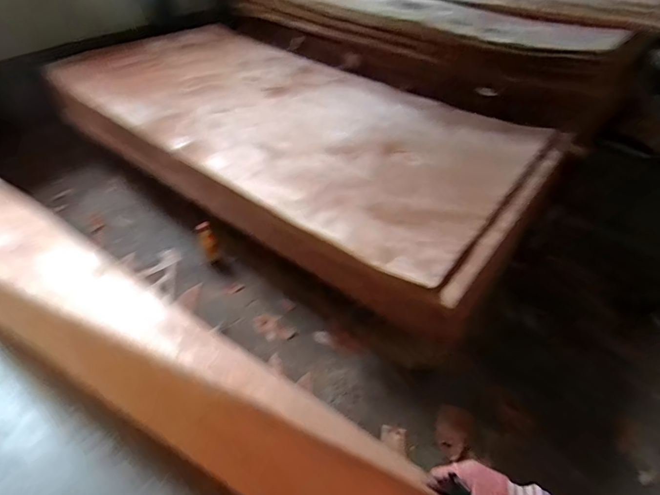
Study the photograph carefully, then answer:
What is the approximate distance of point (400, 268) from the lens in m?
1.192

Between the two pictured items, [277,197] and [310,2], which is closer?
[277,197]

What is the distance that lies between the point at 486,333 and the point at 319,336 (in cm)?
71.1

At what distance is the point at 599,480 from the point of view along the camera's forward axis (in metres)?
1.206

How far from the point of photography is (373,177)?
1440 mm

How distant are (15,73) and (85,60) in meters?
0.484

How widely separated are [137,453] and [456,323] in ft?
2.857

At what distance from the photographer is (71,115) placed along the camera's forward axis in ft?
6.415

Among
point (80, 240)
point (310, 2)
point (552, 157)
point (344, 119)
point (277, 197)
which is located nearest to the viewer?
point (80, 240)

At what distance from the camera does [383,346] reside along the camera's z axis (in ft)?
5.175

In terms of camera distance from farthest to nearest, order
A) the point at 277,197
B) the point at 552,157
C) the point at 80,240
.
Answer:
the point at 552,157 → the point at 277,197 → the point at 80,240

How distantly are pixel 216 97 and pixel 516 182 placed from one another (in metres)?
1.555

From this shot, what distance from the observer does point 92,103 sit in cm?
182.1

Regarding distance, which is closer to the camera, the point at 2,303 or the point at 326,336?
the point at 2,303

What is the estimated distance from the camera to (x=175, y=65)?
7.550 feet

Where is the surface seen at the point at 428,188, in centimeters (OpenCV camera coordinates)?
(38.0, -22.8, 147.6)

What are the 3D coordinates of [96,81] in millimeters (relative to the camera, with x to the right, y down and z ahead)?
(-1292, -919, 2129)

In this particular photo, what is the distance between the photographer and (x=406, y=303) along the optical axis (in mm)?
1216

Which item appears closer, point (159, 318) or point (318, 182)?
point (159, 318)

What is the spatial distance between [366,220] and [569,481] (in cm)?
106.9

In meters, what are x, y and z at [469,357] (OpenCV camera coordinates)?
(0.509, 0.399, 1.397)

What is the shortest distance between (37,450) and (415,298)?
3.038 feet

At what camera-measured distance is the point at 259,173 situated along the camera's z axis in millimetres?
1560
